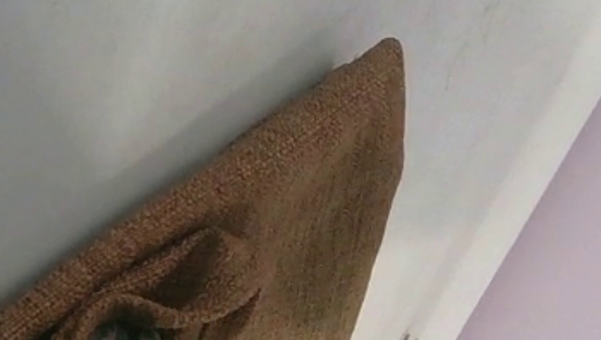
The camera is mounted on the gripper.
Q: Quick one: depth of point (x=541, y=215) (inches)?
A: Around 32.6in.
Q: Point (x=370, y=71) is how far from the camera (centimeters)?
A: It's 19.1cm away.
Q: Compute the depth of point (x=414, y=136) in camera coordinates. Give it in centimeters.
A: Depth: 28.8cm.
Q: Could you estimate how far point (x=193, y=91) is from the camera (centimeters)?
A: That's 13.9cm.
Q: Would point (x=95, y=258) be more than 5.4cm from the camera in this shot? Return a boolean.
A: True
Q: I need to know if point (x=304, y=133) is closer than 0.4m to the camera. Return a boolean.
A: True
